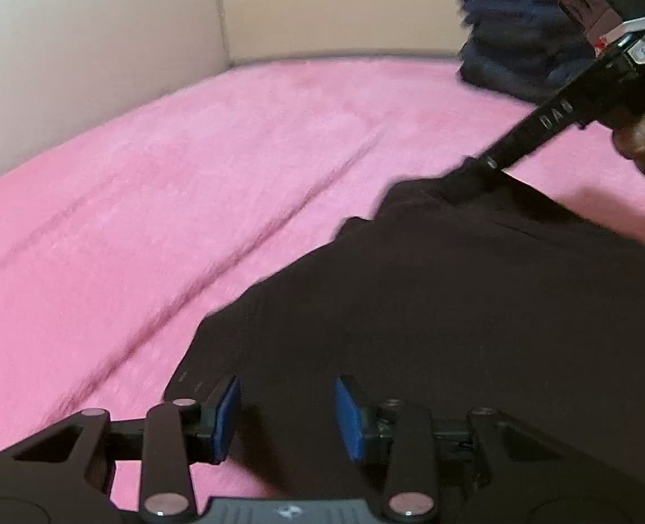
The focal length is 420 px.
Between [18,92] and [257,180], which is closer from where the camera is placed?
[257,180]

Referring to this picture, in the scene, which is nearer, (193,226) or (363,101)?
(193,226)

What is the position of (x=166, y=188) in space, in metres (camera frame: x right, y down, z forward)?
(-0.193, -0.094, 0.496)

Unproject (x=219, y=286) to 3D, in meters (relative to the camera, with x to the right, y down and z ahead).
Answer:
(-0.077, 0.018, 0.309)

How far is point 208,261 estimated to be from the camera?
0.339 meters

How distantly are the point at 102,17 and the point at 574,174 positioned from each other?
3.792 ft

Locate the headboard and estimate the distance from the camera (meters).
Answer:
(353,11), 1.075 meters

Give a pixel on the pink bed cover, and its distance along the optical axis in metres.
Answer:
(101, 218), 0.457 metres

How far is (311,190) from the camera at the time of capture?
42.1 cm

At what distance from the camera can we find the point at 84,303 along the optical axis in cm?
31.8

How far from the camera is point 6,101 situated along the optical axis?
0.754m

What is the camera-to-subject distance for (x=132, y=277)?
33.7cm

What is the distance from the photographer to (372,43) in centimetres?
110.3

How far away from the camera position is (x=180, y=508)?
0.186 ft

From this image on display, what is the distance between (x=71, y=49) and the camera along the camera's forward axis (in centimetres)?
85.9

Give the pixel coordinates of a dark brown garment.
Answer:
(493, 319)

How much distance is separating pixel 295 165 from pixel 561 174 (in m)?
0.298

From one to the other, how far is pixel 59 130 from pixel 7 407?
93.8cm

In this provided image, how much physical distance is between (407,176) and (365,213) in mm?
86

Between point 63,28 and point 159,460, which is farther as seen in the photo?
point 63,28
